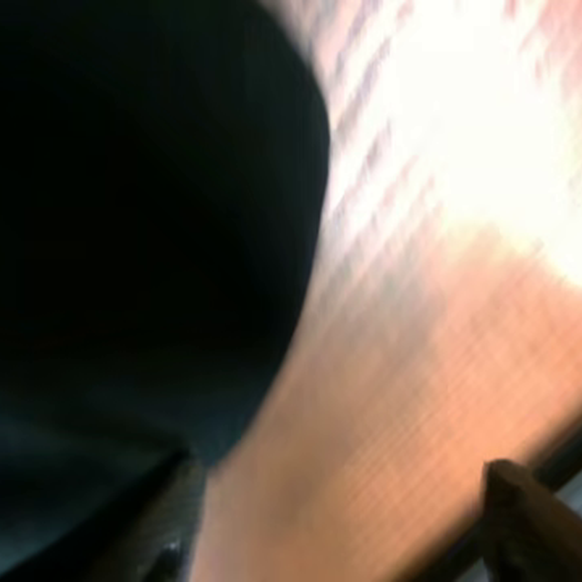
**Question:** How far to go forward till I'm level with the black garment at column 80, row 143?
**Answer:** 2.0 cm

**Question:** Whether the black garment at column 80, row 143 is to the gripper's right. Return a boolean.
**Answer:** false

